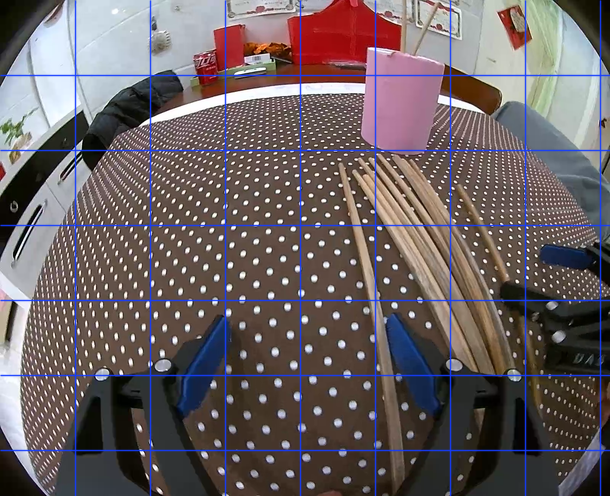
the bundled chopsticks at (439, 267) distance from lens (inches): 5.3
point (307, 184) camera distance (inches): 7.4
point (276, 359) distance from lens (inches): 4.4
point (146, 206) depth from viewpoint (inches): 7.2
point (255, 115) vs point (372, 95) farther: point (255, 115)
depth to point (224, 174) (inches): 7.9
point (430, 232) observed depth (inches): 6.1
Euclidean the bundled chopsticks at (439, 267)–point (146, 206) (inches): 9.8
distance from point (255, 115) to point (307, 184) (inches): 7.5
